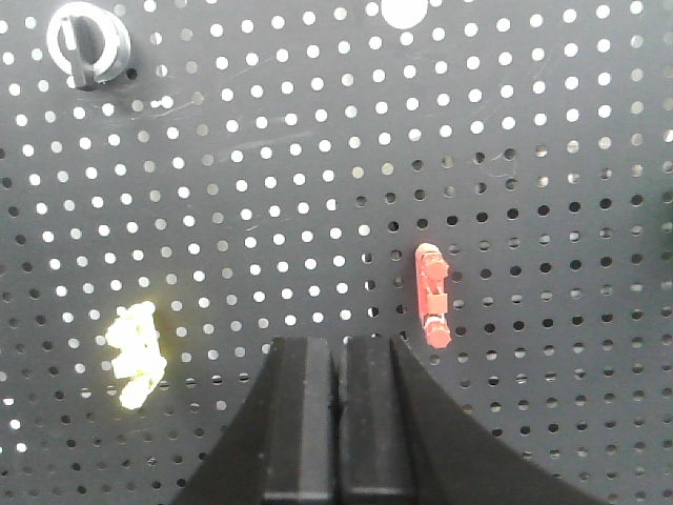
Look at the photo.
Which of these two is further from the camera: point [610, 438], point [442, 260]?
Answer: point [610, 438]
I want to know how far point [586, 88] is from the camera. Measure in centimeters. Round it.
Answer: ~27 centimetres
What's the depth of point [283, 65] in this frame? Measure in centimeters. Round it.
Answer: ~27 centimetres
Quick check: how far is point [241, 343] from point [283, 65]? Measure in centimeters. Round it.
Answer: ~16 centimetres
Give me the range from the camera to point [241, 343]. Measure in centimeters. Round it.
Answer: ~31 centimetres
What depth does the camera see point [371, 266] at? Measure in centimeters. Round it.
Answer: ~29 centimetres
Tell me the distance from the viewpoint to point [618, 319]. Measure in centimeters. Round it.
Answer: ~29 centimetres
